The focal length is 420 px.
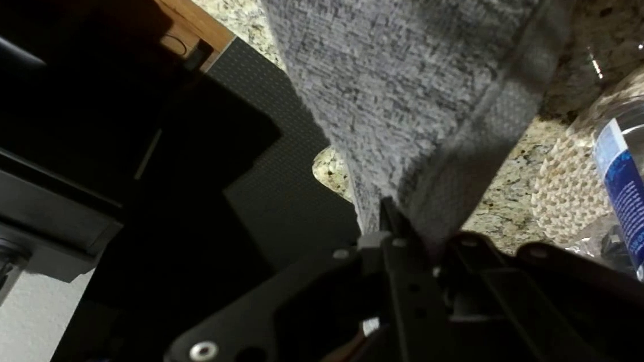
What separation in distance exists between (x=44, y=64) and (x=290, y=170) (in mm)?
1159

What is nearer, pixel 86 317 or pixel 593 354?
pixel 593 354

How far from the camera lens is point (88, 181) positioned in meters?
0.992

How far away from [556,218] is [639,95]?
15.8 centimetres

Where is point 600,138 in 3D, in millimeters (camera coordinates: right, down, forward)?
(211, -32, 309)

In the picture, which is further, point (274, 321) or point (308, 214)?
point (308, 214)

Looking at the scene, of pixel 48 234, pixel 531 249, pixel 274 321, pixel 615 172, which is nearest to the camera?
pixel 274 321

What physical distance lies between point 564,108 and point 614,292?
266 millimetres

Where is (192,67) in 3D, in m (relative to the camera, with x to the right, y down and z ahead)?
(-0.491, -0.432, 1.617)

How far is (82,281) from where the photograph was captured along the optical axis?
1279mm

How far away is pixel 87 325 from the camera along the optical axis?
233.3cm

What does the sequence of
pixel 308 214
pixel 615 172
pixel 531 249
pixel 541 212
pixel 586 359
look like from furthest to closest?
pixel 308 214 → pixel 541 212 → pixel 615 172 → pixel 531 249 → pixel 586 359

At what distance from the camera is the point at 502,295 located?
0.097 m

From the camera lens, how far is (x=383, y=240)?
128 millimetres

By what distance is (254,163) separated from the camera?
2008 mm

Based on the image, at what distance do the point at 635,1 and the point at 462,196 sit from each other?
22.5cm

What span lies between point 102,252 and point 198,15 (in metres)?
0.827

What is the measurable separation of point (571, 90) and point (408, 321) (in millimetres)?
299

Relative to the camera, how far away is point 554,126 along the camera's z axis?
0.339m

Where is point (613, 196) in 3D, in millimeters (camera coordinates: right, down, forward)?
(204, 11, 285)

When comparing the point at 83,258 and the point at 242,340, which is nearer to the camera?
the point at 242,340

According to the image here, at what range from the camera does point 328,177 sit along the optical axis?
43.4cm

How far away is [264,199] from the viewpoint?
2.217 meters
